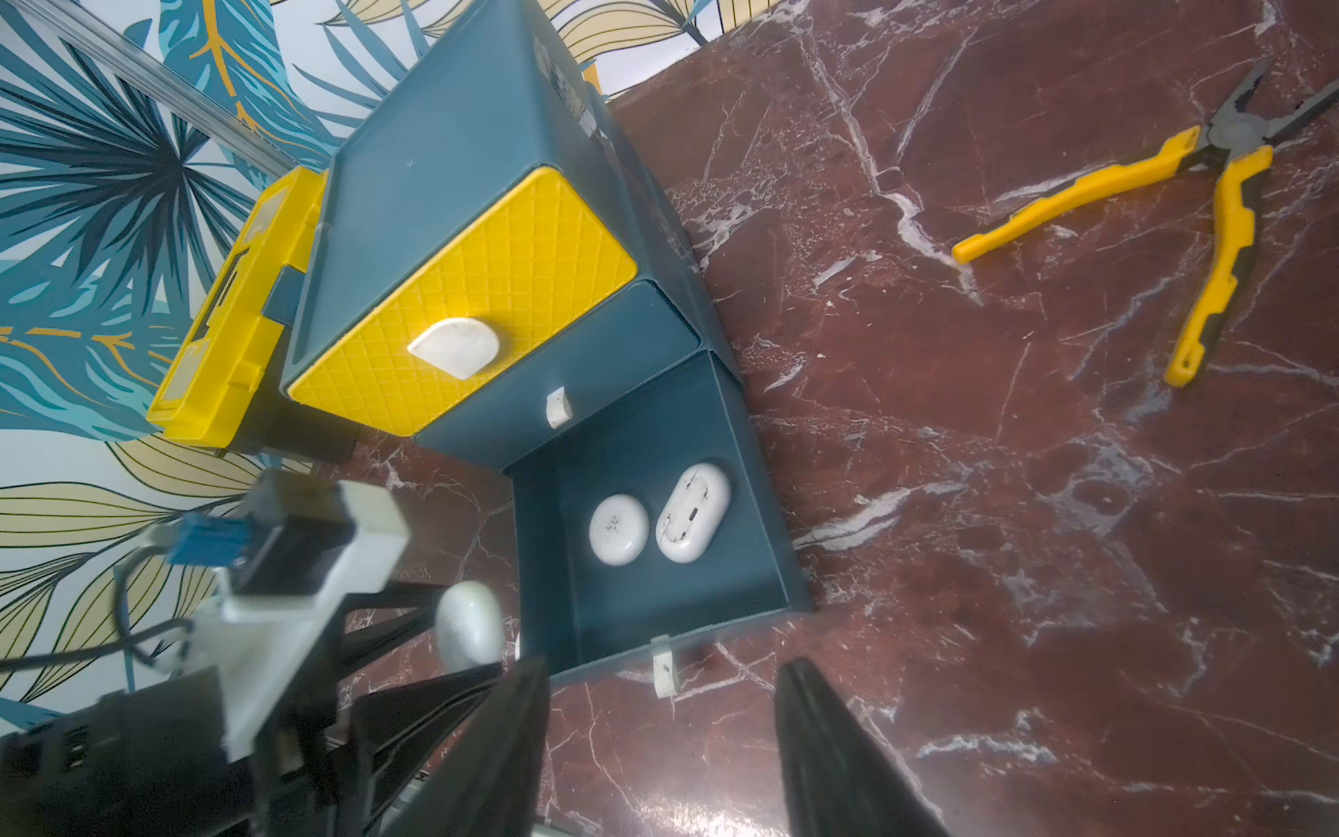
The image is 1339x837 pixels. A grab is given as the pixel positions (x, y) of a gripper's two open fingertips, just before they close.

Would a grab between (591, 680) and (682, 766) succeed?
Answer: No

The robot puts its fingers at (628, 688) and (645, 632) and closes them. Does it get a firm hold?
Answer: Yes

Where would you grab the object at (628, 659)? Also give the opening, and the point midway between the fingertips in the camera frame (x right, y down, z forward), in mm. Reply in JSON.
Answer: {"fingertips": [[632, 637], [640, 681]], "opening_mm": 27, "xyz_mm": [-14, 158, 323]}

